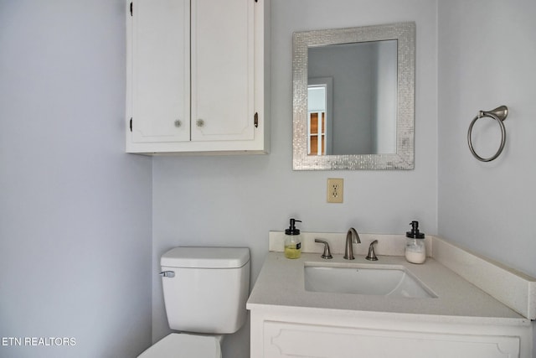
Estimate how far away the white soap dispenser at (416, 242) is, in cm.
104.9
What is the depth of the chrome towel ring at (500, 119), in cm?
74.6
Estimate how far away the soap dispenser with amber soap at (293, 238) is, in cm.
113.2
